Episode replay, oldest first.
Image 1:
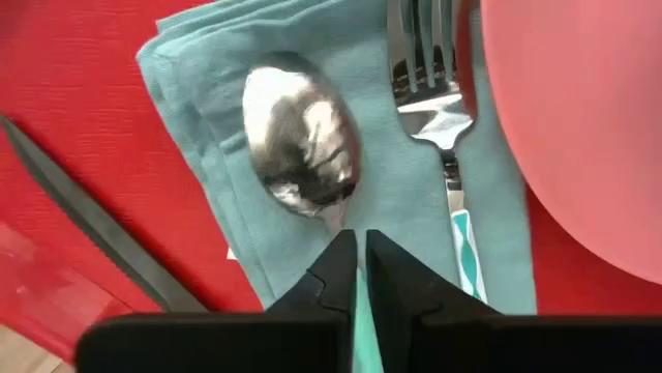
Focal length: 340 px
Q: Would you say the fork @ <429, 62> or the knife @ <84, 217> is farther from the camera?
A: knife
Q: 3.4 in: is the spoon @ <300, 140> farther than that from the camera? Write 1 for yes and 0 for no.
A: 1
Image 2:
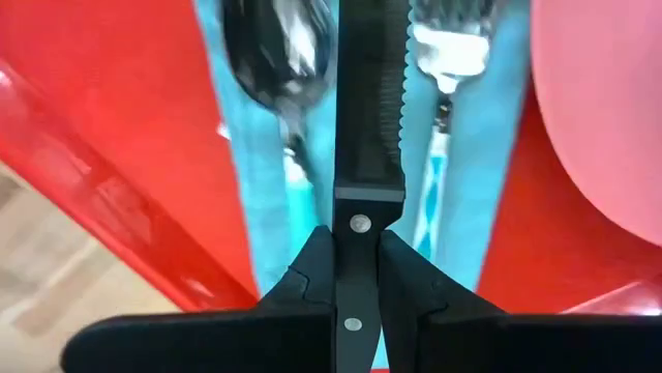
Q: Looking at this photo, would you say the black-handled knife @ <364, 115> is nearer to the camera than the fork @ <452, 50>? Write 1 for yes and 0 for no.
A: 1
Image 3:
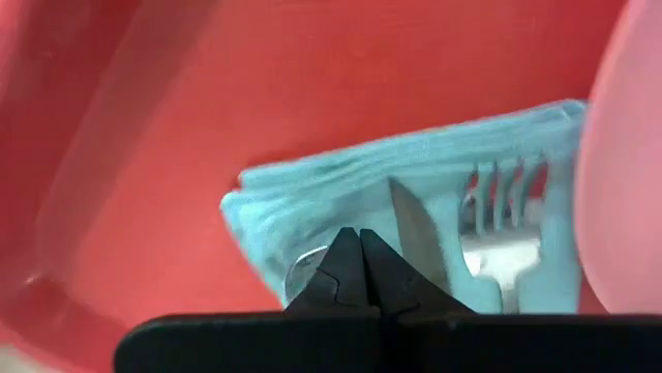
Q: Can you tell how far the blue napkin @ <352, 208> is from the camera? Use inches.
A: 4.5
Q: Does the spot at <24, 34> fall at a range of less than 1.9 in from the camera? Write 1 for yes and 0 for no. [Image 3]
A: 0
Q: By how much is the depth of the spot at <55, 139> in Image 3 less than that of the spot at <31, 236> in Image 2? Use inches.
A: 2.8
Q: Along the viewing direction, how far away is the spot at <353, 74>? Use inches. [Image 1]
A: 4.6
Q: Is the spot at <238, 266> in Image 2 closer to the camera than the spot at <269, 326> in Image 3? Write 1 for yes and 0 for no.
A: 0
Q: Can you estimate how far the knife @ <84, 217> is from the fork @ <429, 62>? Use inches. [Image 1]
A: 5.8
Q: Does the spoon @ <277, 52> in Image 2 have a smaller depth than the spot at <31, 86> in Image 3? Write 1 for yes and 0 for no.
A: 0
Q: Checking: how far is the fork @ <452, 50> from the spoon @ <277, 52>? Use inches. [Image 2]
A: 2.5
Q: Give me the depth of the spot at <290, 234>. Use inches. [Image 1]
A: 5.2
